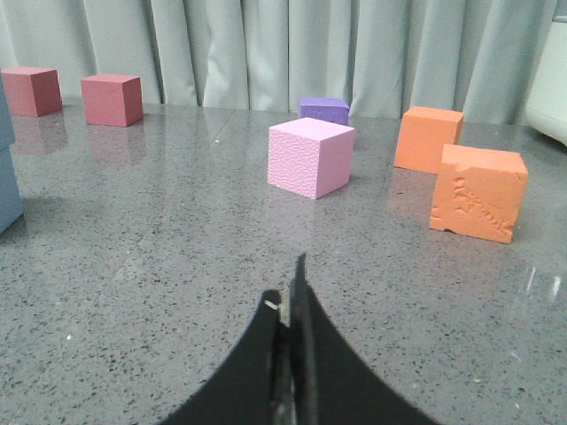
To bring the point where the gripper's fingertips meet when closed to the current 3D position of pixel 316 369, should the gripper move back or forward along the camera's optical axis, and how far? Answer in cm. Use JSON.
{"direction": "back", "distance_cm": 4.0}

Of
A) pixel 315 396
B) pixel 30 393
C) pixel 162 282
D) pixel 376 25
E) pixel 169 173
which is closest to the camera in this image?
pixel 315 396

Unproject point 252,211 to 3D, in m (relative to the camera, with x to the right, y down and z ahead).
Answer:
(-0.025, 0.008, 0.385)

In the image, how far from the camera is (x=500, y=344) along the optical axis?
244mm

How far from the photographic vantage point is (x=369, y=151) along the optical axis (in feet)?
1.839

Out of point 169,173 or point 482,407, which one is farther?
point 169,173

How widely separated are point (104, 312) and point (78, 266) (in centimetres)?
5.6

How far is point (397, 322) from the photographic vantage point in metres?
0.256

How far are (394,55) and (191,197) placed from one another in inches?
17.88

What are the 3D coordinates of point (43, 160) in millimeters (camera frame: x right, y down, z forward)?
(-255, -45, 474)

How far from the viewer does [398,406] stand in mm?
65

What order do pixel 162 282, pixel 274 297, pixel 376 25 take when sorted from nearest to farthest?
pixel 274 297 → pixel 162 282 → pixel 376 25

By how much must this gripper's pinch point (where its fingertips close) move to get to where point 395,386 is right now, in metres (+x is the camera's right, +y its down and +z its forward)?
(0.053, 0.058, 0.097)

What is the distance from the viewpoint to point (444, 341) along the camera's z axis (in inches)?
9.60

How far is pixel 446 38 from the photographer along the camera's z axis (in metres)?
0.681

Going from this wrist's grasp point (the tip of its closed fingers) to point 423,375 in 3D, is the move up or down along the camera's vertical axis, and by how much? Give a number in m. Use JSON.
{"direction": "down", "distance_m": 0.055}

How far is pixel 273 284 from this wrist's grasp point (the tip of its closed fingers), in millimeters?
170

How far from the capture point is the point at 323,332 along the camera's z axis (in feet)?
0.292

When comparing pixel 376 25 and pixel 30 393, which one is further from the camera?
pixel 376 25

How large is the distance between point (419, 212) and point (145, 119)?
1.431 feet

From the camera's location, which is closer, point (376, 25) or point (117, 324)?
point (117, 324)

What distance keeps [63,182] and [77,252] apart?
0.142 m

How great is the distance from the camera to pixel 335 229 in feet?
1.177

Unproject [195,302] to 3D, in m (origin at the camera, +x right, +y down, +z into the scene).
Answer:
(-0.052, 0.061, 0.265)

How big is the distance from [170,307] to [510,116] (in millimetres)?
684

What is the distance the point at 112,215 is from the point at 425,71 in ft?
1.805

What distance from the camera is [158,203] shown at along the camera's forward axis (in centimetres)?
39.1
